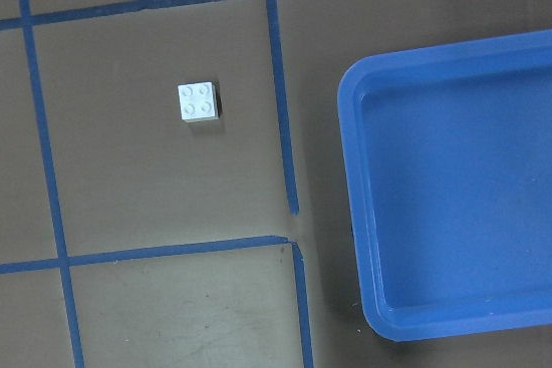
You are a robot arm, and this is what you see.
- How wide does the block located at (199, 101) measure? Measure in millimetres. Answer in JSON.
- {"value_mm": 38}
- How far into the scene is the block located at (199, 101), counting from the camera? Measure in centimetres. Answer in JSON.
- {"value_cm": 44.4}
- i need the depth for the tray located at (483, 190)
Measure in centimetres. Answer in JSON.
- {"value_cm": 45.5}
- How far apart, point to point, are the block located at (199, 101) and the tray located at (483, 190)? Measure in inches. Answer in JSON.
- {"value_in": 11.3}
